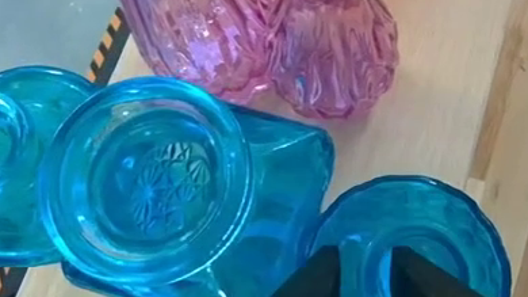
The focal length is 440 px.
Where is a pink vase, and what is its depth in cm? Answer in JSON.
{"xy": [332, 41], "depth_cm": 16.0}
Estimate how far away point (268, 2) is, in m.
0.192
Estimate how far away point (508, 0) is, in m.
0.236
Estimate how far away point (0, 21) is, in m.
1.369
